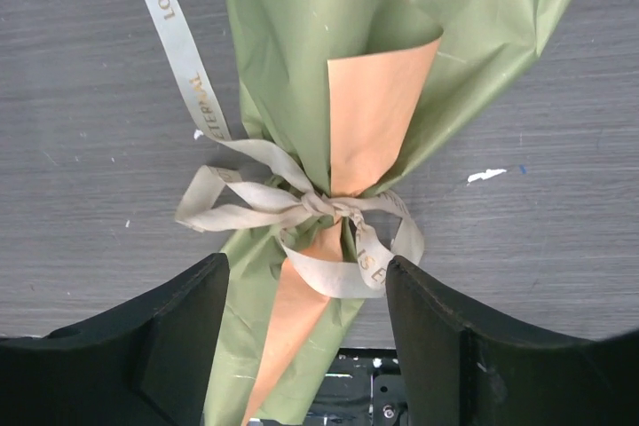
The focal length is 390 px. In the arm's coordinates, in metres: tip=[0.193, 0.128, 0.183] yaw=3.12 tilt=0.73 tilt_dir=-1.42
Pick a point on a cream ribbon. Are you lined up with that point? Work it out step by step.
Cream ribbon: at (313, 209)
Spot straight below the gripper: (332, 219)
Gap right in the picture ≈ -0.011 m
Gap up in the picture ≈ 0.009 m
Picture right, in the arm's axes = (cos(yaw), sin(yaw)) = (cos(3.12), sin(3.12)) = (-1.000, 0.022)
Picture up, in the arm's axes = (-sin(yaw), cos(yaw)) = (-0.022, -1.000)
Move = gap right × picture right + gap up × picture up = -0.011 × (-1.000, 0.022) + 0.009 × (-0.022, -1.000) = (0.011, -0.009) m
Target = tip + move = (0.193, 0.128) + (0.011, -0.009) = (0.204, 0.119) m
Distance to move = √(0.011² + (-0.009)²) = 0.014 m
Lined up (within 0.02 m)? 0.014 < 0.02, so yes
